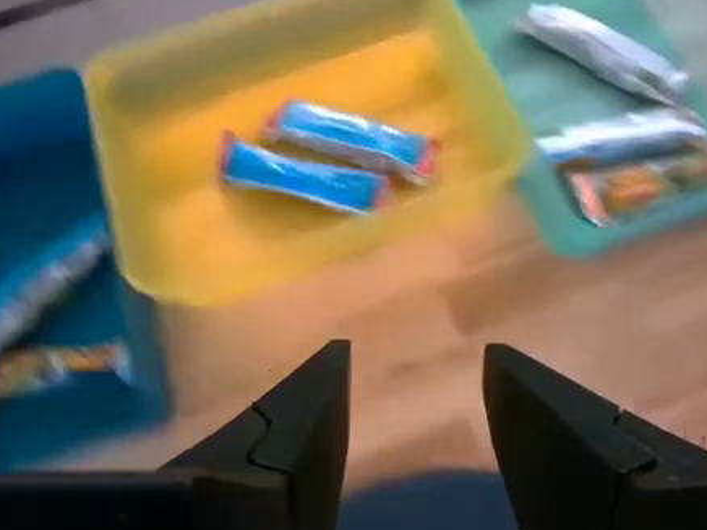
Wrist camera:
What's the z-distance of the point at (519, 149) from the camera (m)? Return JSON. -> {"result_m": 0.317}
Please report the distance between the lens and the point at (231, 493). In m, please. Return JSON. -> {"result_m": 0.038}
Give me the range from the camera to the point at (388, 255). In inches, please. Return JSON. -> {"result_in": 14.4}
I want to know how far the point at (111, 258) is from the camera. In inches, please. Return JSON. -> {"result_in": 14.8}
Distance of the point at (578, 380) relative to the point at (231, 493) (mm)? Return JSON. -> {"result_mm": 331}
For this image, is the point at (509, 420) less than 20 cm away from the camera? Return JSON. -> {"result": true}
